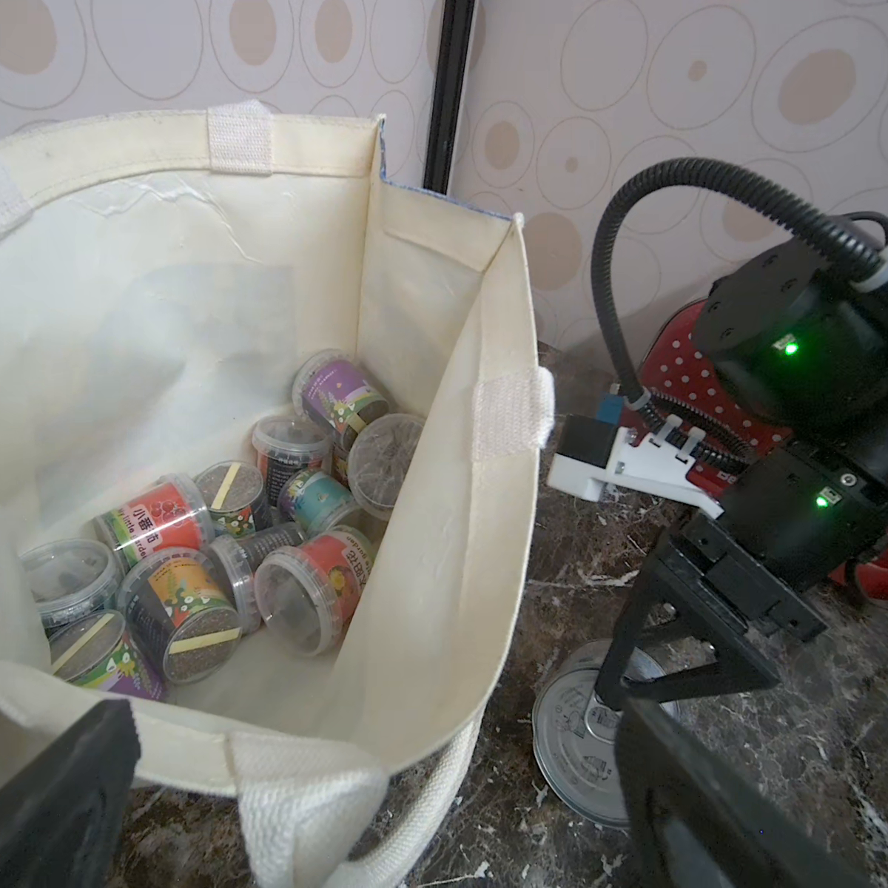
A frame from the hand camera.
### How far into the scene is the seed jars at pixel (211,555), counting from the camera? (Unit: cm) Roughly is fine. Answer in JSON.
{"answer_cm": 36}

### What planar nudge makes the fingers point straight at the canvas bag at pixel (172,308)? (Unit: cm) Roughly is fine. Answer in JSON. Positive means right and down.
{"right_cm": -15, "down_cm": -1}

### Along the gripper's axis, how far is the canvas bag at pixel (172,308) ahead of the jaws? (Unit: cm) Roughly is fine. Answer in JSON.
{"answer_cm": 30}

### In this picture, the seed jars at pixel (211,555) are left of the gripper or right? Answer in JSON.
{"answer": "left"}

